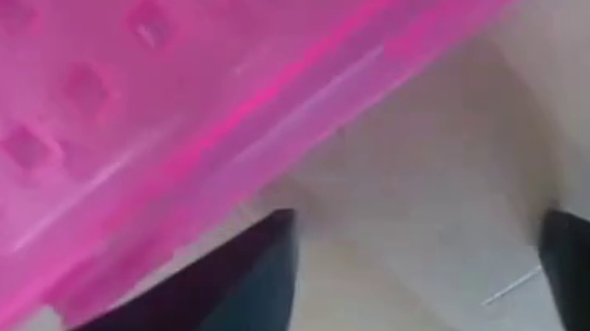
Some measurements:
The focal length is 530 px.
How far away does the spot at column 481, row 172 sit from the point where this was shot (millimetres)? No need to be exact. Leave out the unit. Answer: 99
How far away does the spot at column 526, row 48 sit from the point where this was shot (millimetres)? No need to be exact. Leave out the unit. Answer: 88
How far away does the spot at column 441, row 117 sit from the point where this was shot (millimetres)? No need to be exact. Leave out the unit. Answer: 96
